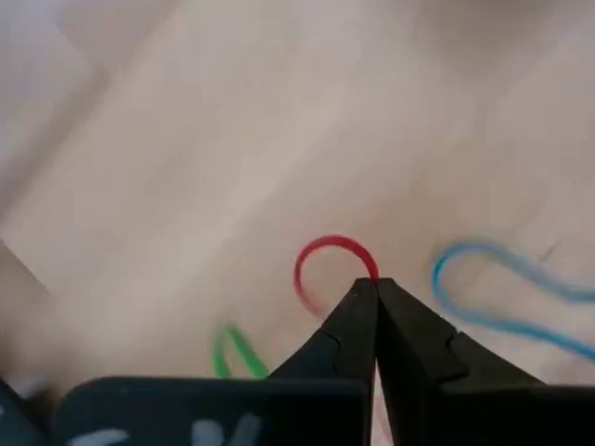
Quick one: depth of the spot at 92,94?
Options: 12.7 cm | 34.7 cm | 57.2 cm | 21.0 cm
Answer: 21.0 cm
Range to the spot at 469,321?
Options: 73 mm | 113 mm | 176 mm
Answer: 176 mm
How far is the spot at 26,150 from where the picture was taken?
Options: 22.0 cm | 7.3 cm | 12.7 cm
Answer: 22.0 cm
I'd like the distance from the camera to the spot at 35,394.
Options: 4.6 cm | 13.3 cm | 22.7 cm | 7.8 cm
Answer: 22.7 cm
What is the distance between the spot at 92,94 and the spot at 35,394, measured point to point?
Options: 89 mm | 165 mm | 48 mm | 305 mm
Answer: 165 mm
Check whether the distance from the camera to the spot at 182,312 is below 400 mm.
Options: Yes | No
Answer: Yes
